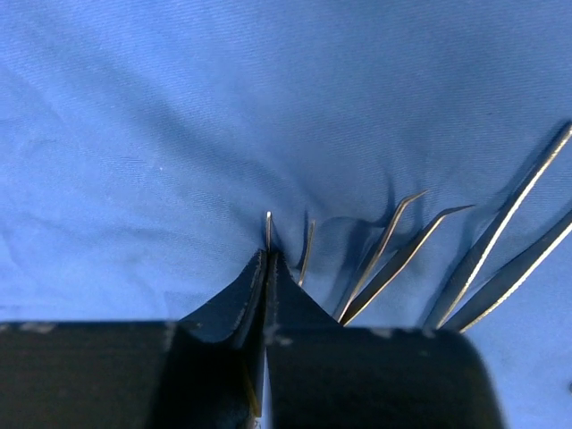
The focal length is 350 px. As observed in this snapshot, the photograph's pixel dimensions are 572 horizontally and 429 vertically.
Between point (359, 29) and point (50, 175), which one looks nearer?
point (359, 29)

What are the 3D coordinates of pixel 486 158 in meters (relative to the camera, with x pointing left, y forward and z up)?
(-0.060, 0.102, 0.018)

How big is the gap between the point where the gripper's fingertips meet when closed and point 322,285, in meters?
0.025

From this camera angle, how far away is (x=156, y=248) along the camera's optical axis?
15.7 cm

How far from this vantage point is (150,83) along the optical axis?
0.105 meters

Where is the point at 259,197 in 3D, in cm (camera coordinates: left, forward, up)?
(0.9, 12.7, 0.7)

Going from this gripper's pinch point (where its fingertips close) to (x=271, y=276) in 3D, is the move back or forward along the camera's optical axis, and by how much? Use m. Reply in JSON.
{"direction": "back", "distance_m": 0.035}

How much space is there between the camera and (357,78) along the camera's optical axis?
0.094 m

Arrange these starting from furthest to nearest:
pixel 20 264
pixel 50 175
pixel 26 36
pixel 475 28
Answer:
pixel 20 264 → pixel 50 175 → pixel 26 36 → pixel 475 28

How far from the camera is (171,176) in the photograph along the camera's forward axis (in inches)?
5.03

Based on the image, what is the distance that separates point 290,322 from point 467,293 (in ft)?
0.316

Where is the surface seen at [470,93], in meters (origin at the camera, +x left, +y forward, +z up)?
(-0.049, 0.092, 0.033)

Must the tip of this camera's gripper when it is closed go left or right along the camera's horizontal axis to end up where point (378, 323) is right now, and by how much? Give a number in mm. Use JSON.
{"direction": "right", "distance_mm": 49}

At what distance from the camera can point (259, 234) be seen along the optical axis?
0.458 ft

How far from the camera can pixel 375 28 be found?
0.086 metres

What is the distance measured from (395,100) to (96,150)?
103mm

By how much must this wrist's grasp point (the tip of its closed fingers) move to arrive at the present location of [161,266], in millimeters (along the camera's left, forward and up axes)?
(53, 16, -6)

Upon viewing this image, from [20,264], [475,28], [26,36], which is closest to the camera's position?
[475,28]

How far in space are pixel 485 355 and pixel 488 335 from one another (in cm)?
1.7

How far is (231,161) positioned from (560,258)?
120 mm

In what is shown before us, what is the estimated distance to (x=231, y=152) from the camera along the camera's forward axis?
0.117 m

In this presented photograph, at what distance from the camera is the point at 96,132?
4.75 inches

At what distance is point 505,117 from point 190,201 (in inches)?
4.16

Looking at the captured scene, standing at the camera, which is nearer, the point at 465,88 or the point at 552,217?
the point at 465,88

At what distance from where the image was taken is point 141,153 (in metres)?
0.123

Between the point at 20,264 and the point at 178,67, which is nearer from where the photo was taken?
the point at 178,67
